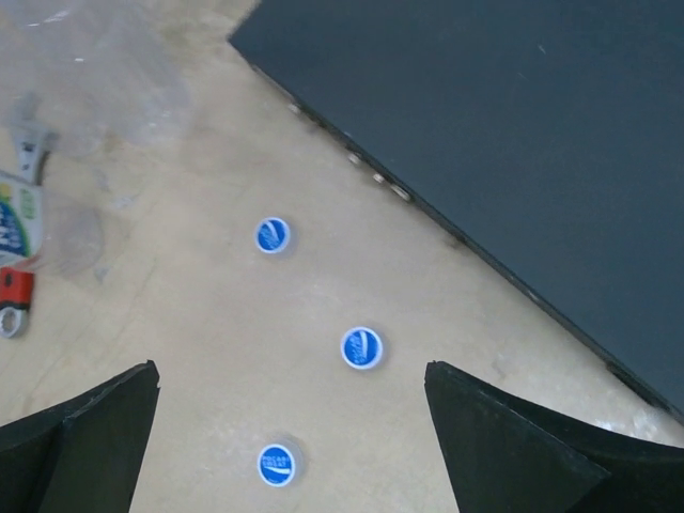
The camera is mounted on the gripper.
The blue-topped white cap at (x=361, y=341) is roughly 2.9 cm across.
